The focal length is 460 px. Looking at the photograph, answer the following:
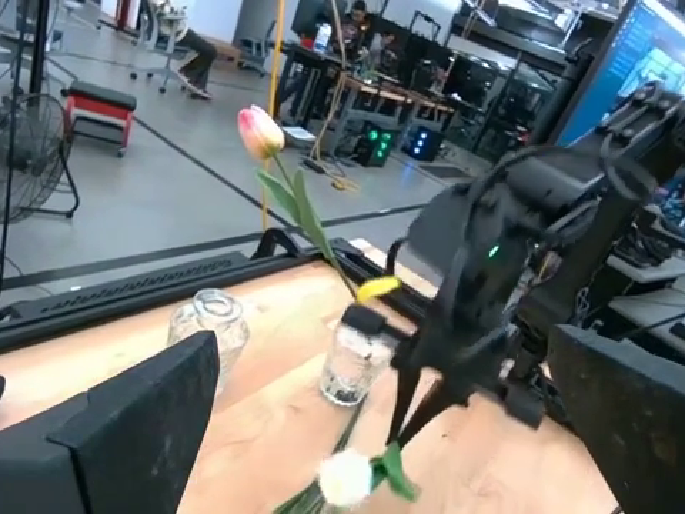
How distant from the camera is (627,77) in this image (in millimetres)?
1092

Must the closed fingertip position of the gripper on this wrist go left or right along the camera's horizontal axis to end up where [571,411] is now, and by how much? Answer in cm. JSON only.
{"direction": "right", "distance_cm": 3.9}

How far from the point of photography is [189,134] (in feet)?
12.494

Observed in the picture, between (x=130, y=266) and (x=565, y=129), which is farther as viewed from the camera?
(x=130, y=266)

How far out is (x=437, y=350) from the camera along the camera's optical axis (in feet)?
1.093

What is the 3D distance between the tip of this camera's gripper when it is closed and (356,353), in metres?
0.377

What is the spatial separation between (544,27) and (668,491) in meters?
5.398

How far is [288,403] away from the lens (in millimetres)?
485

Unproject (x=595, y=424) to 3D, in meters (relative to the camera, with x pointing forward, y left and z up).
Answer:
(0.090, -0.050, -0.033)

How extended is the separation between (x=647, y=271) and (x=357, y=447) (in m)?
0.946

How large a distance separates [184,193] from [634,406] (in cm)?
296.5

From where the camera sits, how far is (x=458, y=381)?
1.147 feet

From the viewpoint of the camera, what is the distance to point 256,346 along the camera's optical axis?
0.543 meters

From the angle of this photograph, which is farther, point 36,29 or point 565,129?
point 36,29

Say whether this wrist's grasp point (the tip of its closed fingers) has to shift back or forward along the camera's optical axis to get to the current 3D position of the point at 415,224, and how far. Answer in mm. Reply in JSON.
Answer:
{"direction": "forward", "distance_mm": 237}

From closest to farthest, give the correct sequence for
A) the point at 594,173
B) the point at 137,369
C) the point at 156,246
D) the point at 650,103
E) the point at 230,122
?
the point at 137,369, the point at 594,173, the point at 650,103, the point at 156,246, the point at 230,122

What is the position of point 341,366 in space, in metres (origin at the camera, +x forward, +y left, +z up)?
(0.492, 0.001, -0.116)

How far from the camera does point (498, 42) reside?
15.562 ft

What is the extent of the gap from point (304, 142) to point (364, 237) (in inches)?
61.48

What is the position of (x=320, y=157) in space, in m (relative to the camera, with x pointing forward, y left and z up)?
(4.534, 0.217, 0.969)

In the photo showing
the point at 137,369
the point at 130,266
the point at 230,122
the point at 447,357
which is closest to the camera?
the point at 137,369

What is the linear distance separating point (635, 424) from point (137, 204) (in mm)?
2704

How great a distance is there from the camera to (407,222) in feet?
12.790

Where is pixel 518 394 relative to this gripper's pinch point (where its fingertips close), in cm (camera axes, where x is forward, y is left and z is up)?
(25.8, -13.2, -9.0)

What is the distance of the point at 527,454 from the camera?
1.836ft

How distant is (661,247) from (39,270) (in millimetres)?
2071

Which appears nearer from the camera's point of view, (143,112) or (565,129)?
(565,129)
